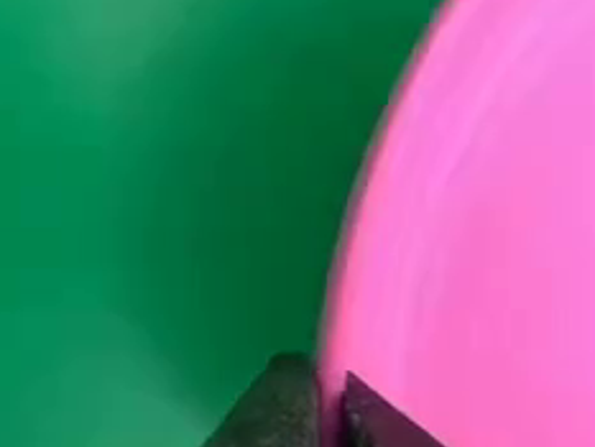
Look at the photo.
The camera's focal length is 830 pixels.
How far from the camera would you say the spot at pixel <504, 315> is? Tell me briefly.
Estimated at 13.3 centimeters.

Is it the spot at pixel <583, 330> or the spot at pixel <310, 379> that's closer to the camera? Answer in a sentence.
I'd say the spot at pixel <310, 379>.

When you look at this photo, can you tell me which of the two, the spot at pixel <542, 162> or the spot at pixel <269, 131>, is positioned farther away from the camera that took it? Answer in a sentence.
It would be the spot at pixel <269, 131>.

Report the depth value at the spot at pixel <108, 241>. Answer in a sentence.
The camera is 16.3 centimeters from the spot at pixel <108, 241>.

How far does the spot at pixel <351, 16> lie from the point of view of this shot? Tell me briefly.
17.6 centimeters or so.

